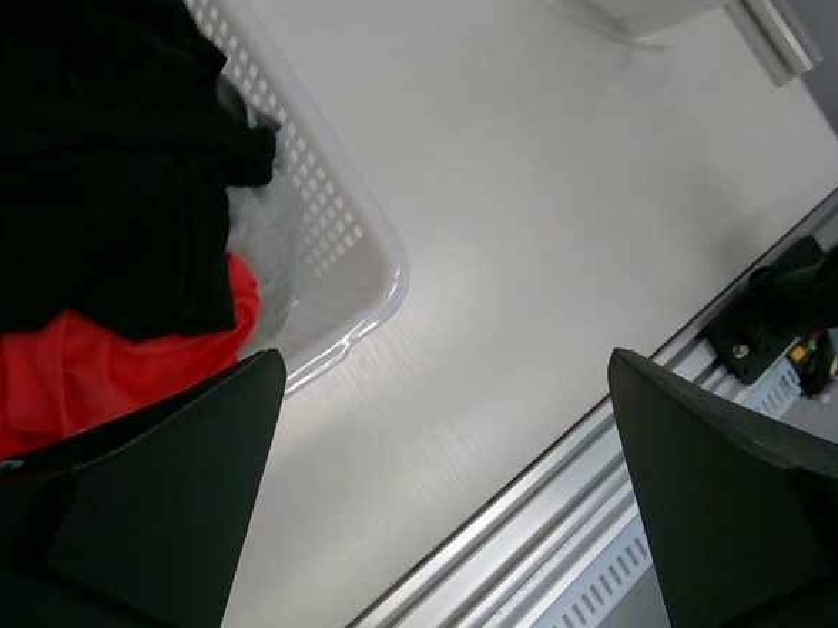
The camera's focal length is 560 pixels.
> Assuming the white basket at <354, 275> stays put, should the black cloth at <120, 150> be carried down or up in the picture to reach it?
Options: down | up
down
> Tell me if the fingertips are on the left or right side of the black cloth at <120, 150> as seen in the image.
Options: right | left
right
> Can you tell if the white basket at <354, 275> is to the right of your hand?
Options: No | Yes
No
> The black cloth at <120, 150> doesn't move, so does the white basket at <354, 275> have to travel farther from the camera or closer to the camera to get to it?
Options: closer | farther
closer
